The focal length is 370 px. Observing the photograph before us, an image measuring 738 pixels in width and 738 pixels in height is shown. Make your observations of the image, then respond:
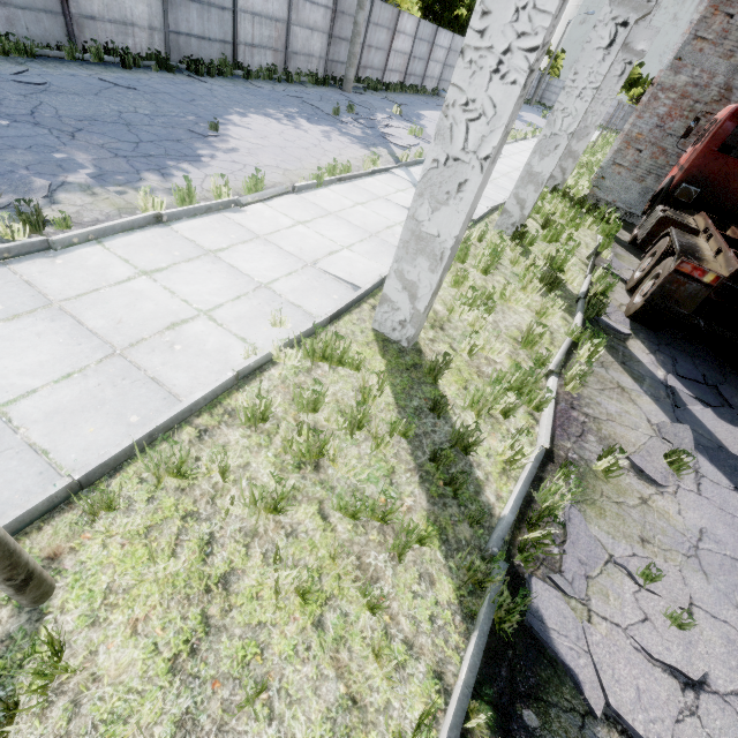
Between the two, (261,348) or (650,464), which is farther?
(650,464)

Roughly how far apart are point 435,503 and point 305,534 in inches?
47.1

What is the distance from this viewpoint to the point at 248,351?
3875 millimetres

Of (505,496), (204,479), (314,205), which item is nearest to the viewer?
(204,479)

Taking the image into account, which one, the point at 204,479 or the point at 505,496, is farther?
the point at 505,496

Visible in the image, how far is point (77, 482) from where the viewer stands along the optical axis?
8.52 feet

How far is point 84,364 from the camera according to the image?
3.43 meters

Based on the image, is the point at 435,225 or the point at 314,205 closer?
the point at 435,225

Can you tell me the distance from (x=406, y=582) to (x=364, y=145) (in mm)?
12716

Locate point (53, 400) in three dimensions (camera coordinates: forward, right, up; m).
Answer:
(3.11, -2.66, -0.27)

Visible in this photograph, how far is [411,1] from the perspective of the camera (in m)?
28.9

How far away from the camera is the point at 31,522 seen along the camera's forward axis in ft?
8.04

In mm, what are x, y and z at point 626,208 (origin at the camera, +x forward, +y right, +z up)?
(13781, 9625, 6008)

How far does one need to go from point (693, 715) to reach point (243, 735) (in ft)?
10.2

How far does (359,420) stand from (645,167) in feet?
51.0

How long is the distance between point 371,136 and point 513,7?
11779mm

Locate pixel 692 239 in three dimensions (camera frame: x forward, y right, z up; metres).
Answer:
(7.39, 6.48, 2.60)

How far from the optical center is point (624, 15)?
21.1ft

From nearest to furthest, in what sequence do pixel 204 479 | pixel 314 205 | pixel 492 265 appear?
pixel 204 479 → pixel 492 265 → pixel 314 205

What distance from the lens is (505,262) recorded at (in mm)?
7879

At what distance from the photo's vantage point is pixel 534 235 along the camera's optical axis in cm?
885

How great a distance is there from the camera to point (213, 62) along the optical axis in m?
14.2

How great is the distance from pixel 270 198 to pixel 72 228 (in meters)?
3.35
